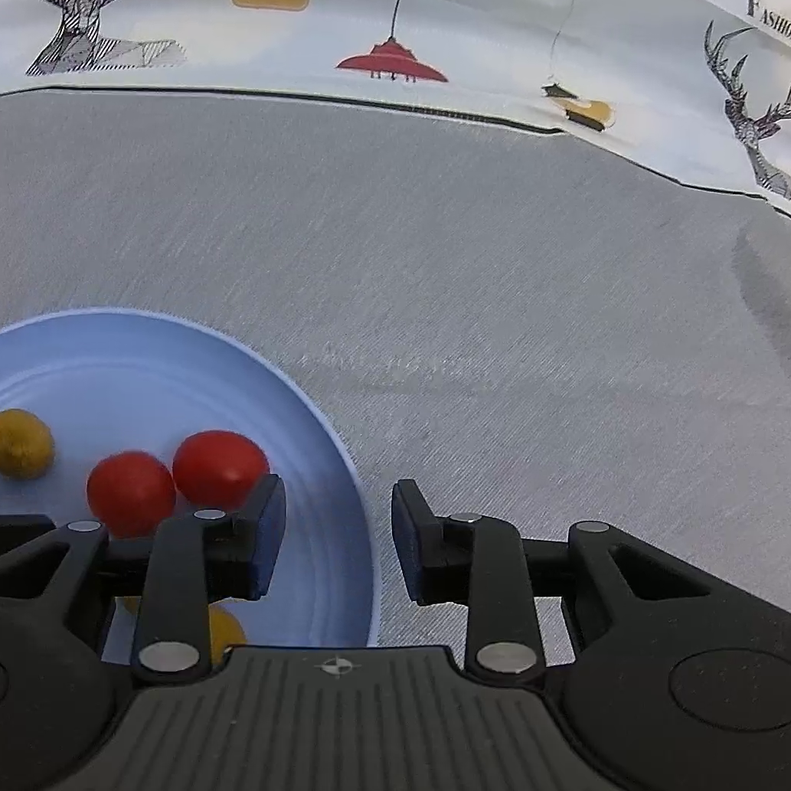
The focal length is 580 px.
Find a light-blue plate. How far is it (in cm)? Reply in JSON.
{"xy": [112, 380], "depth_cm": 22.1}
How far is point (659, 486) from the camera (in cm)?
23.2
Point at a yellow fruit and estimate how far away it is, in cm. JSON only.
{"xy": [19, 446], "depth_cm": 18.7}
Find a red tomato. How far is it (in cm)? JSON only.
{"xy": [219, 466], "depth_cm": 18.9}
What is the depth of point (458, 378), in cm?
25.1
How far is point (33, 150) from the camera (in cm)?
30.0
